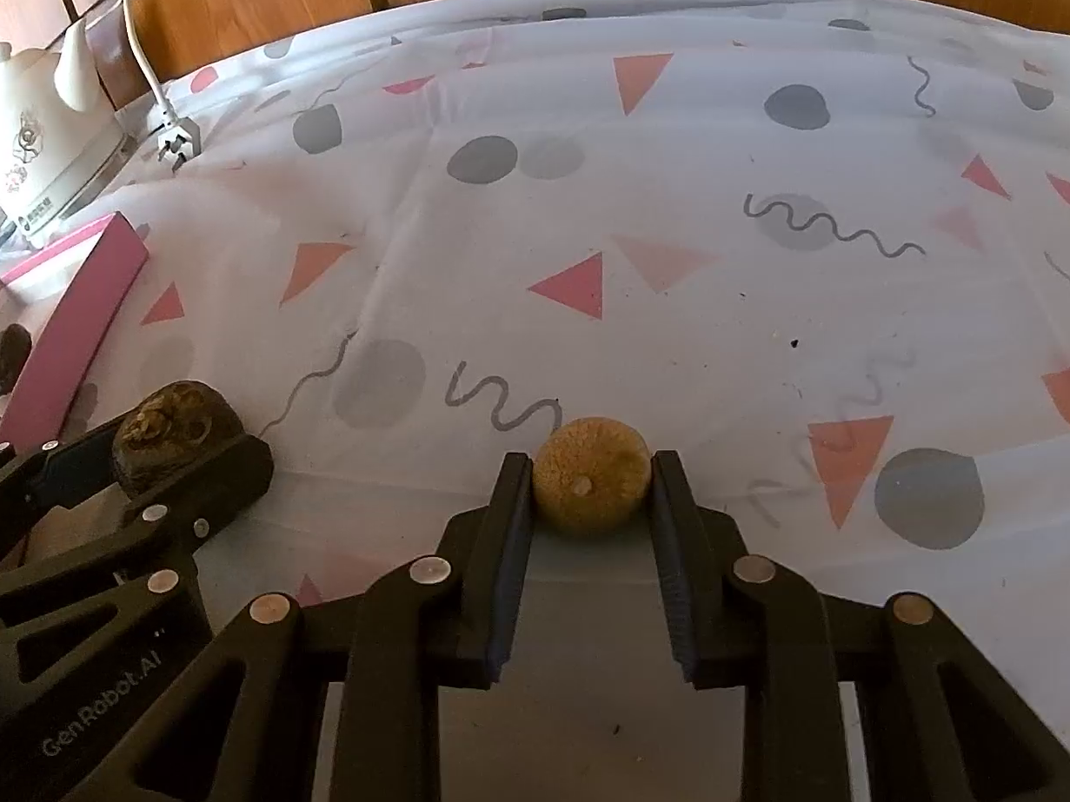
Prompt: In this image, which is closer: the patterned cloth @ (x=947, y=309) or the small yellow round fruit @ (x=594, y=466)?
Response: the small yellow round fruit

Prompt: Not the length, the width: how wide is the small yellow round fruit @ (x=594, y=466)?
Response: 0.025 m, roughly.

